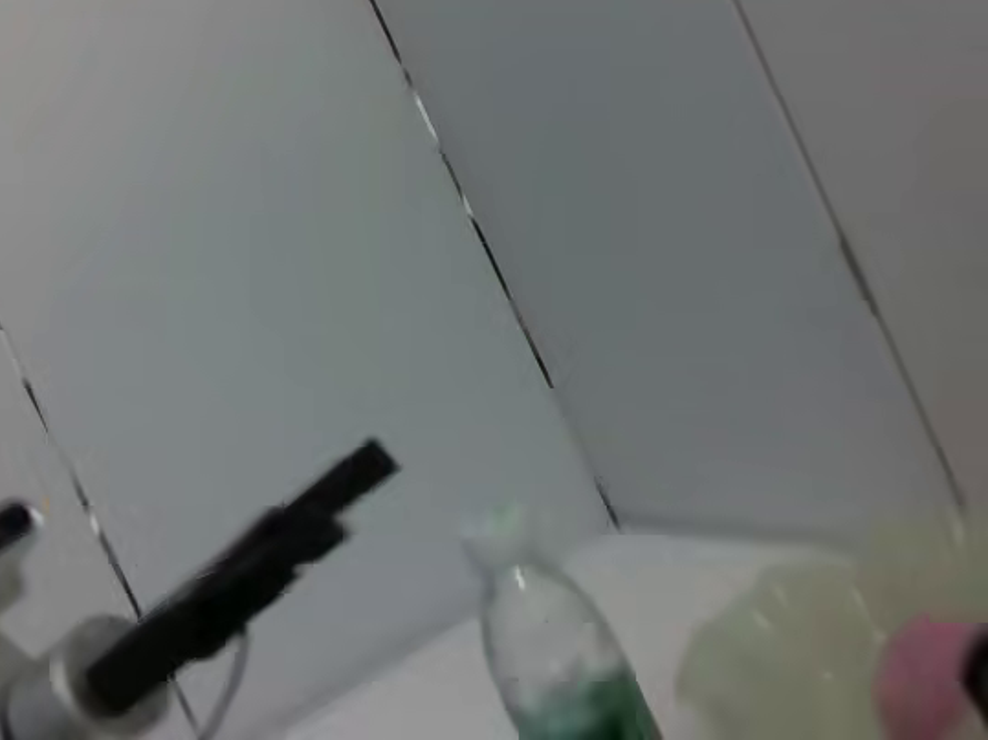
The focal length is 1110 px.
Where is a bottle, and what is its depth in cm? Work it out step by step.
Pixel: (548, 651)
Edges: (490, 671), (606, 621)
Apparent span = √((606 - 490)² + (671 - 621)²) = 126 px
Physical span ≈ 5.6 cm
Distance from the camera = focal length · physical span / apparent span = 1110 · 5.6 / 126 = 49.3 cm
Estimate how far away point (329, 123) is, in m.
0.960
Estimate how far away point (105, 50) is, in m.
0.897
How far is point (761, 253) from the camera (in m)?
0.696
